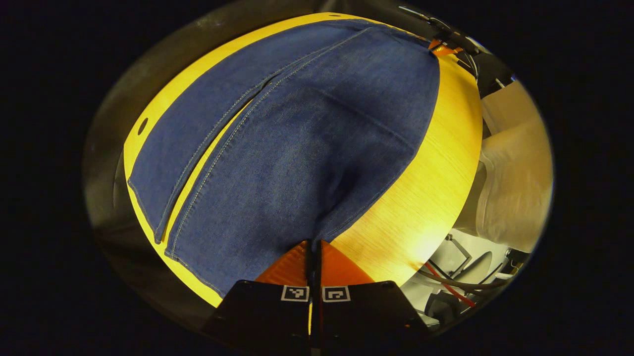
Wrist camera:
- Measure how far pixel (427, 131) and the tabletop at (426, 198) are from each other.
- 8.4 cm
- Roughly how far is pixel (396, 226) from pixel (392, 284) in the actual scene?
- 7.9 cm
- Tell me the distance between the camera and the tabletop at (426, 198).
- 13.1 cm
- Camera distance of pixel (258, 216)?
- 13.0 cm
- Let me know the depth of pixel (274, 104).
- 13.9 cm
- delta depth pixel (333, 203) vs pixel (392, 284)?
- 7.1 cm
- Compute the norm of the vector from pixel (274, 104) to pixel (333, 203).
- 12.4 cm
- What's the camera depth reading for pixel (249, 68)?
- 14.8 cm
